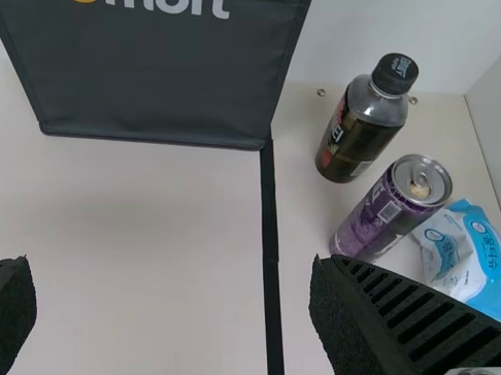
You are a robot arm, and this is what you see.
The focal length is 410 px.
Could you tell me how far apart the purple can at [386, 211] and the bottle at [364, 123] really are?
roughly 116 millimetres

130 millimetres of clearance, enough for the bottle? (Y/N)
Y

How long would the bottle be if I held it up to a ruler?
around 167 millimetres

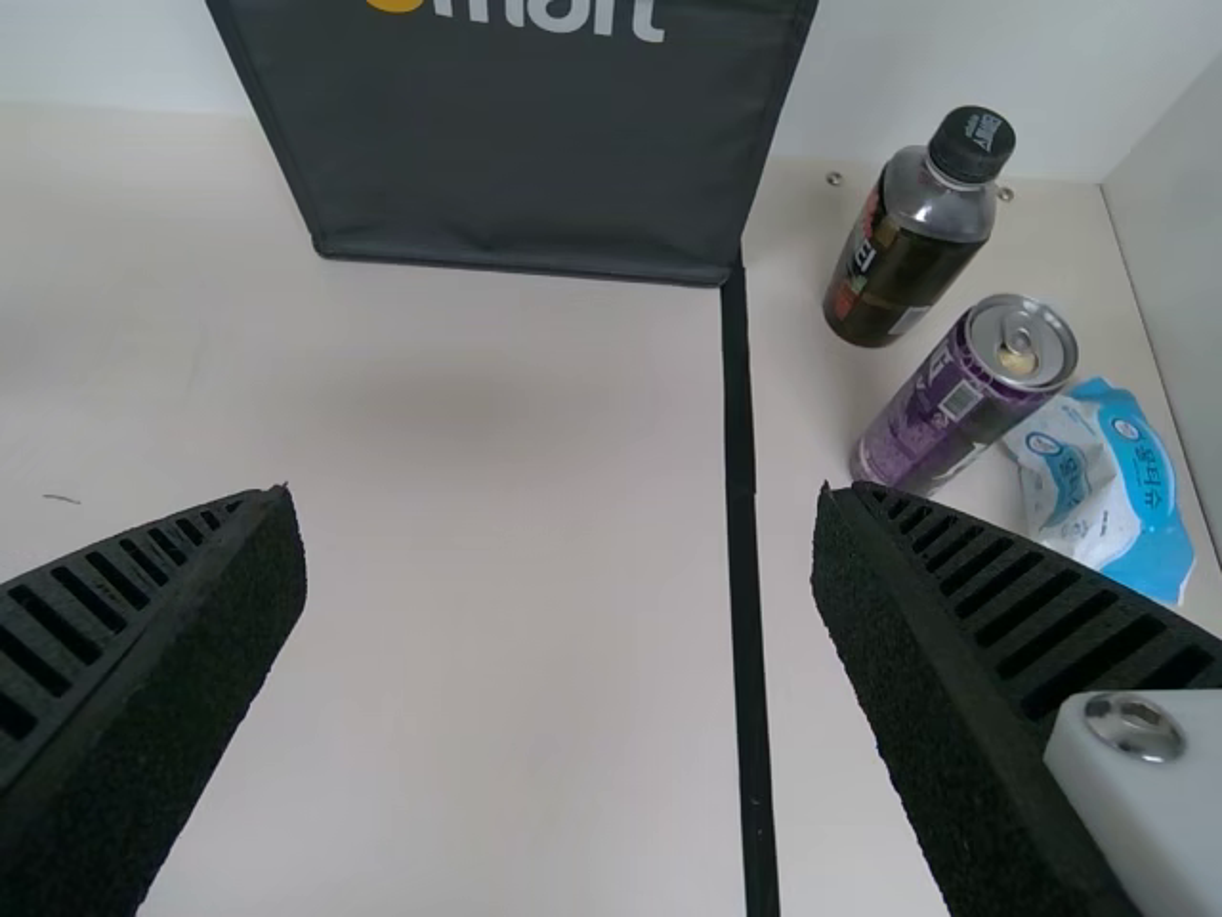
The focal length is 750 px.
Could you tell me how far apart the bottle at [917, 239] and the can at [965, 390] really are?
roughly 116 millimetres

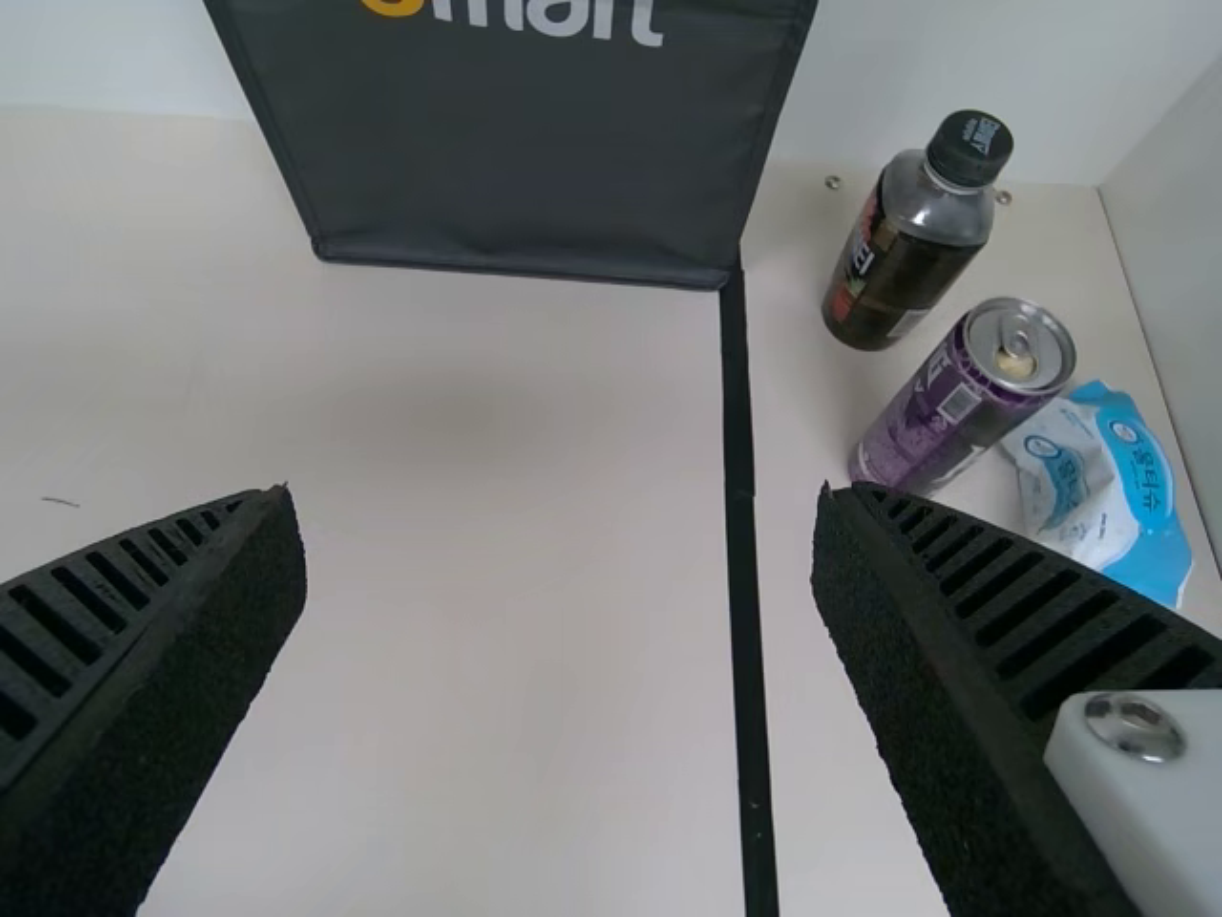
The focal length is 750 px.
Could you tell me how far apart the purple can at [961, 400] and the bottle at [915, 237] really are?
roughly 117 millimetres

